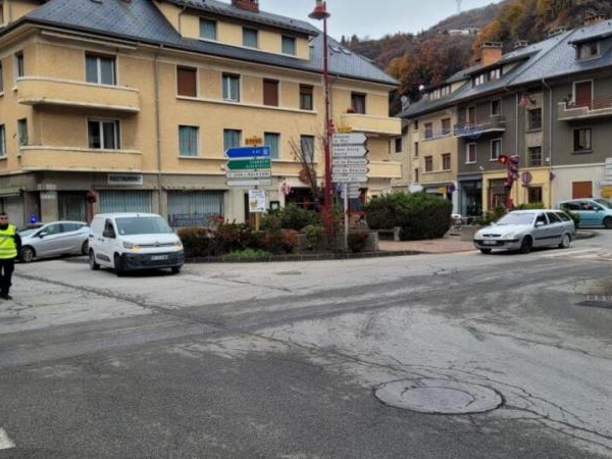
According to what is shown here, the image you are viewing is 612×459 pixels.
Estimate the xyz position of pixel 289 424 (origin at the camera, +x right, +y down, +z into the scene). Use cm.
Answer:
(-13, 149, 455)

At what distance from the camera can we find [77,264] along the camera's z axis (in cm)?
1994

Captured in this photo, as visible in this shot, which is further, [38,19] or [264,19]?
[264,19]

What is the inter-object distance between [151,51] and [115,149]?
528 centimetres

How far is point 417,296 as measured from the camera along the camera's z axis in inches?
440

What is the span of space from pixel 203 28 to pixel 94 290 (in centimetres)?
2291

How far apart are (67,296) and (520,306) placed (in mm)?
8590

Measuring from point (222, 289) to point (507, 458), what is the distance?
923 cm

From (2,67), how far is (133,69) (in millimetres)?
6297

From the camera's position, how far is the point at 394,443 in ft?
13.7

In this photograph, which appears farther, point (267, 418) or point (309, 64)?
point (309, 64)

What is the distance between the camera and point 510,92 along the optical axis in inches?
1767

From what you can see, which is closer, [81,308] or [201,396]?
[201,396]

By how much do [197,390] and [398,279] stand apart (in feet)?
28.4

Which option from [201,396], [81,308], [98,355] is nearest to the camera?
[201,396]

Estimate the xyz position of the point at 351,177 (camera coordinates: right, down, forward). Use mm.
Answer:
(1538, -1744, 20156)

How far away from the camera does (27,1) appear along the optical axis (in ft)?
96.2

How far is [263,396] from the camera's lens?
526cm

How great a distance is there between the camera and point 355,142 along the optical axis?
20.1 metres

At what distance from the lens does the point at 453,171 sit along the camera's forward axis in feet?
171

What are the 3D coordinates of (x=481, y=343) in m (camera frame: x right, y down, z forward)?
(2.18, 1.41, 7.32)

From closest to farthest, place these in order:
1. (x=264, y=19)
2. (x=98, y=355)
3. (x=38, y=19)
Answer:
(x=98, y=355) < (x=38, y=19) < (x=264, y=19)

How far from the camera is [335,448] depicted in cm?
410
